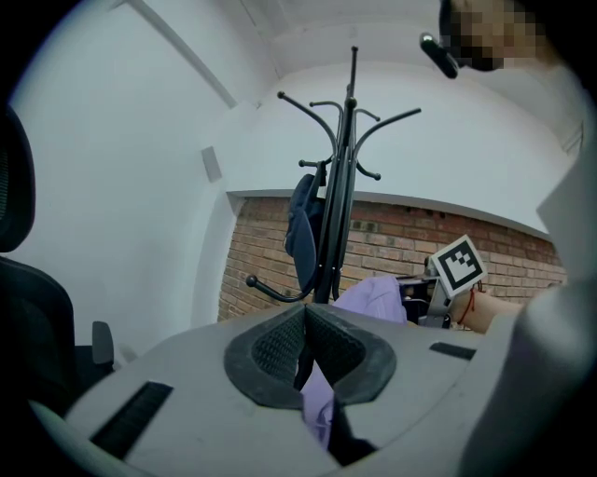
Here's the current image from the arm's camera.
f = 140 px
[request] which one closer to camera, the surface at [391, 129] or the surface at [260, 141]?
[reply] The surface at [391, 129] is closer to the camera.
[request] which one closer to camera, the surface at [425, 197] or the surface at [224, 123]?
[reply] The surface at [425, 197] is closer to the camera.
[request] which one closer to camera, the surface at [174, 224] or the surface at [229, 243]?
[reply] The surface at [174, 224] is closer to the camera.
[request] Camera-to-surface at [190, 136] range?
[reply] Estimated at 24.8 inches.
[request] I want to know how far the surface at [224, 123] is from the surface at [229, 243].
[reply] About 34.4 inches.
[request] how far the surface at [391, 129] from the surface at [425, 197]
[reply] About 16.8 inches, straight-line.
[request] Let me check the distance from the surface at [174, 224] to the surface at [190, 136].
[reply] roughly 21.8 inches
